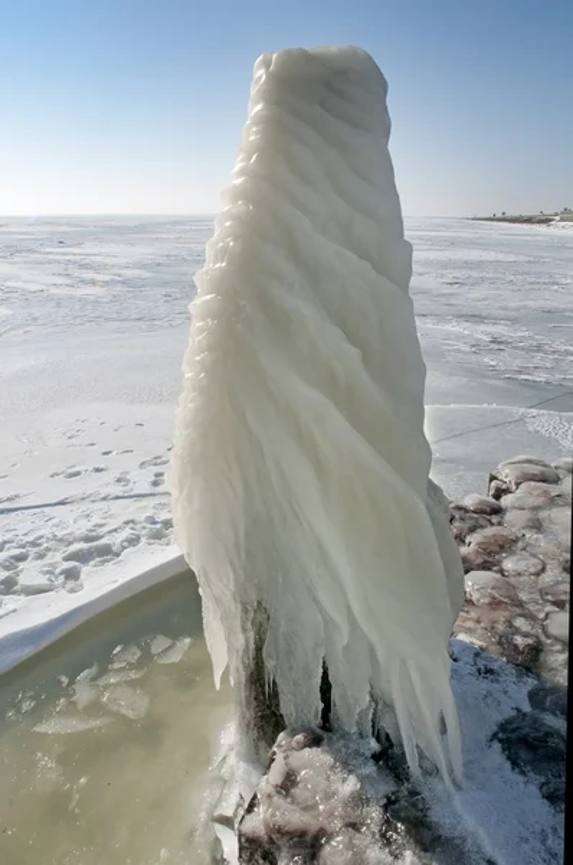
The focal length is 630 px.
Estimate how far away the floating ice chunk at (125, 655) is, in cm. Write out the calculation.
Edge pixels: (108, 667), (141, 650)
Real size ≈ 19.1 cm
Apparent size = √((141 − 108)² + (667 − 650)²) = 37 px
Depth = focal length × real size ÷ apparent size = 630 × 19.1 ÷ 37 = 325.2 cm
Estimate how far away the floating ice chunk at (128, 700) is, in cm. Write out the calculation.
Edge pixels: (101, 701), (149, 701)
Real size ≈ 22.9 cm
Apparent size = 149 − 101 = 48 px
Depth = focal length × real size ÷ apparent size = 630 × 22.9 ÷ 48 = 300.6 cm
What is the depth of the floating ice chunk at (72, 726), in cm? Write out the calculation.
Edge pixels: (35, 725), (106, 725)
Real size ≈ 31.8 cm
Apparent size = 106 − 35 = 71 px
Depth = focal length × real size ÷ apparent size = 630 × 31.8 ÷ 71 = 282.2 cm
